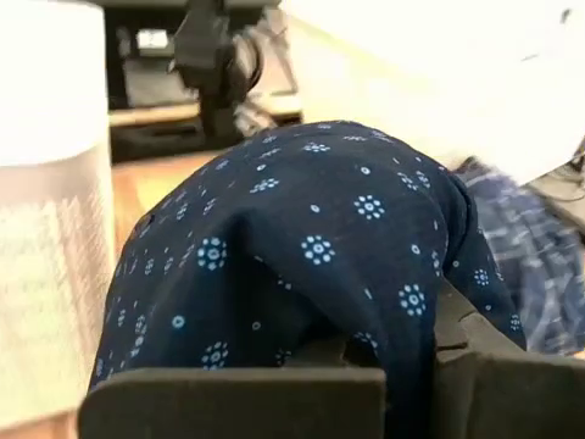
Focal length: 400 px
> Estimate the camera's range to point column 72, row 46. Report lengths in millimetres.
Looking through the camera, point column 72, row 46 is about 395 millimetres away.
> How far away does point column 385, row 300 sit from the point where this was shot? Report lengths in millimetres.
Relative to the camera, point column 385, row 300 sits at a depth of 70 millimetres.
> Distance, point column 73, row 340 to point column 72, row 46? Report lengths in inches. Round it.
From point column 73, row 340 to point column 72, row 46 it is 11 inches.
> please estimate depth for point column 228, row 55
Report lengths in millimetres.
The distance between the lens and point column 228, row 55 is 560 millimetres.
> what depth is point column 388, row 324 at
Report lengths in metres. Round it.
Point column 388, row 324 has a depth from the camera of 0.07 metres.
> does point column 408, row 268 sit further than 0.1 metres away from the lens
No.
